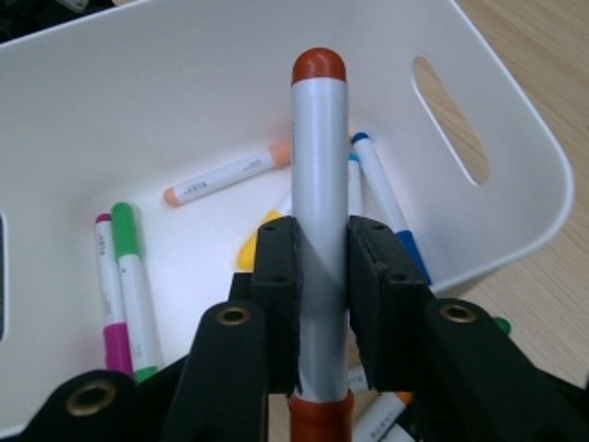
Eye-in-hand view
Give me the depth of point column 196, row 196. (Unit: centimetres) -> 30.6 centimetres.
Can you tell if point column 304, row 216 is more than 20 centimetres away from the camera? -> Nope.
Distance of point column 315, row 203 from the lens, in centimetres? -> 9.7 centimetres.
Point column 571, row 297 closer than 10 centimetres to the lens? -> Nope.
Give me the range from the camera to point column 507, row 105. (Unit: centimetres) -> 16.6 centimetres.
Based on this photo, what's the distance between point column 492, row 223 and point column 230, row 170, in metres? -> 0.186 metres.
